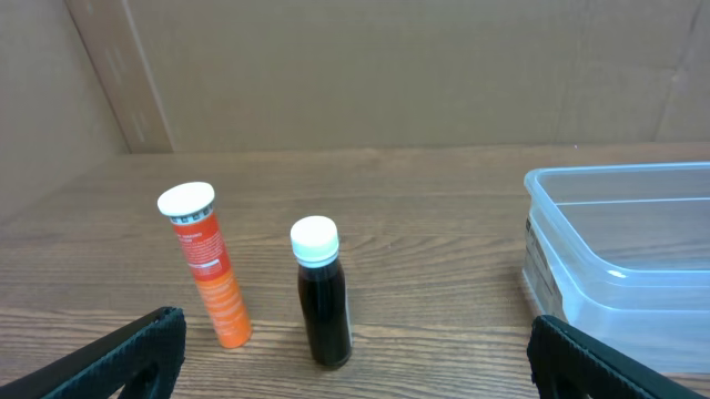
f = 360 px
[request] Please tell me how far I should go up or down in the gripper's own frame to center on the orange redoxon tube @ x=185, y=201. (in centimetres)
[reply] Down 2.7 centimetres
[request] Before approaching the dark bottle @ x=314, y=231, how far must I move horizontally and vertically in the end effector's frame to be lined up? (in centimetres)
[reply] Left 2.6 centimetres, down 4.5 centimetres
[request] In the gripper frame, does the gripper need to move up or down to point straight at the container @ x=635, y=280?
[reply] Down
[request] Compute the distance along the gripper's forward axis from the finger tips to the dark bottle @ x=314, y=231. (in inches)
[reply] 4.9 inches
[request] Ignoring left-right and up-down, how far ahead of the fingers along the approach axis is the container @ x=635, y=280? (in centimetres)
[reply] 8.6 centimetres
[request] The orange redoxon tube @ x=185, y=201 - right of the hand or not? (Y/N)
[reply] N
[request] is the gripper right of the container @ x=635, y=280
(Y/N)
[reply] N
